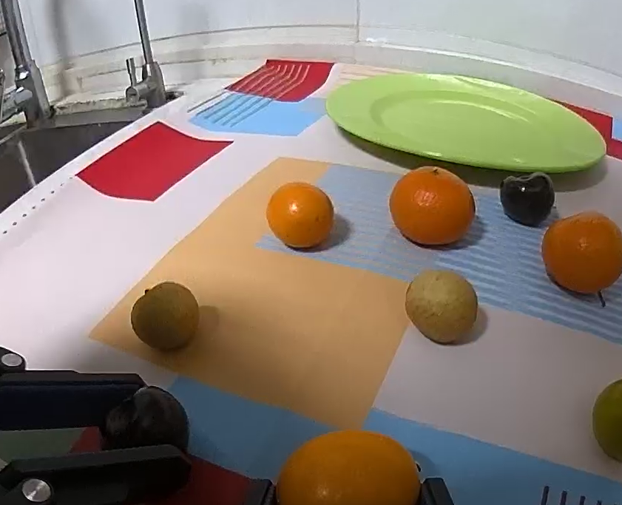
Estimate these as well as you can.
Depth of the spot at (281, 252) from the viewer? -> around 219 mm
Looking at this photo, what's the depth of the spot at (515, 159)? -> around 284 mm
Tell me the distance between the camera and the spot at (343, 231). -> around 231 mm
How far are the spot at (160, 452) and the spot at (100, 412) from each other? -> around 31 mm
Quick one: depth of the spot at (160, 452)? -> around 108 mm
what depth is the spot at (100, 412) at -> around 124 mm
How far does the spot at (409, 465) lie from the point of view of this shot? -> around 99 mm
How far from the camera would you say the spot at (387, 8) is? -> around 438 mm
